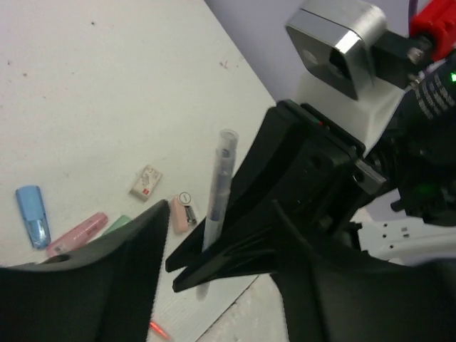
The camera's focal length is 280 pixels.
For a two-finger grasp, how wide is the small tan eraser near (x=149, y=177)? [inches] 1.2
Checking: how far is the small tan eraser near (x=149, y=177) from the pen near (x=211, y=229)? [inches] 12.8
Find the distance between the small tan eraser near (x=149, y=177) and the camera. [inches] 18.1
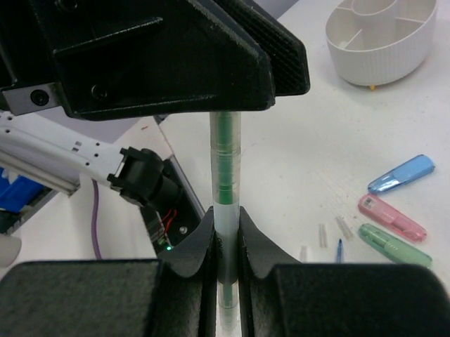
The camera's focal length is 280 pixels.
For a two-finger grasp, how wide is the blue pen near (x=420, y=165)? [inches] 1.0
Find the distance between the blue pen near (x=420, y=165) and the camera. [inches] 14.3
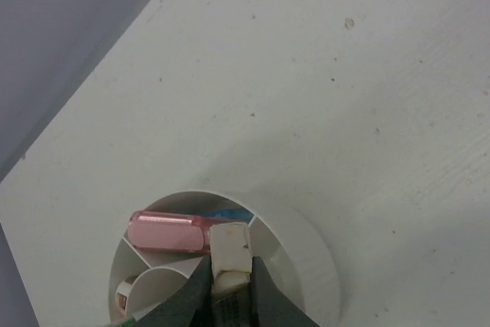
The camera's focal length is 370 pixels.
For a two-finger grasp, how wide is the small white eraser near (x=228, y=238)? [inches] 0.5
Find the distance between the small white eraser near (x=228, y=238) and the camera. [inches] 5.2
